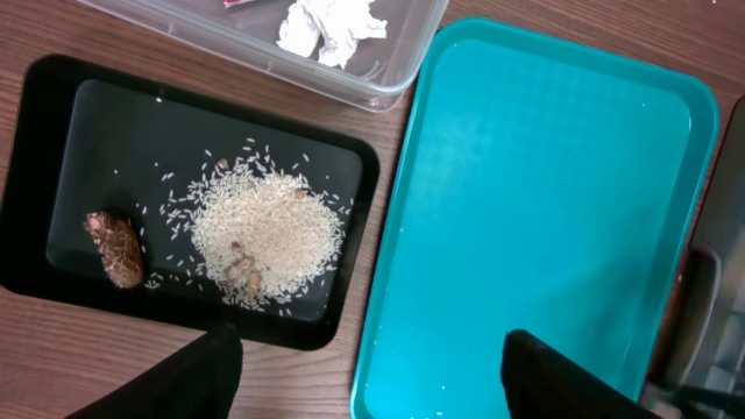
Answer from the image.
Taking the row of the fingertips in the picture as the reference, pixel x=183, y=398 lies below it.
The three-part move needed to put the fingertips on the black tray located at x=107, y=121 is 224 mm to the left, 1 mm up and 244 mm forward.
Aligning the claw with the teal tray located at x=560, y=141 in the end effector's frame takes 182 mm to the right and 29 mm down.
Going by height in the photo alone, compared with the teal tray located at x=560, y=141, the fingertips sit lower.
